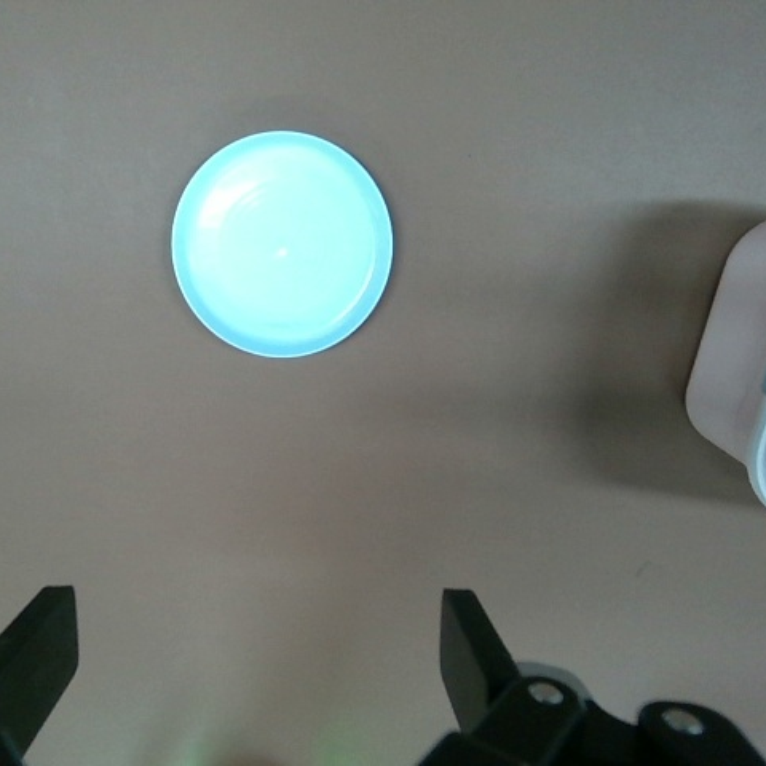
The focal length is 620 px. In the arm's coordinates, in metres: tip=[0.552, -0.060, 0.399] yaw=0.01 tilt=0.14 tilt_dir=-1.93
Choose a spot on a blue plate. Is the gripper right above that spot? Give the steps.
Blue plate: pixel (281, 243)
Spot straight below the gripper: (308, 362)
Gap right in the picture ≈ -0.021 m
Gap up in the picture ≈ 0.104 m
Picture right, in the arm's axes = (cos(yaw), sin(yaw)) = (cos(0.01), sin(0.01)) = (1.000, 0.010)
Picture up, in the arm's axes = (-sin(yaw), cos(yaw)) = (-0.010, 1.000)
Move = gap right × picture right + gap up × picture up = -0.021 × (1.000, 0.010) + 0.104 × (-0.010, 1.000) = (-0.022, 0.104) m
New position = tip + move = (0.552, -0.060) + (-0.022, 0.104) = (0.530, 0.044) m
Distance to move = √((-0.022)² + 0.104²) = 0.106 m
Lined up (within 0.02 m)? 0.106 ≥ 0.02, so no
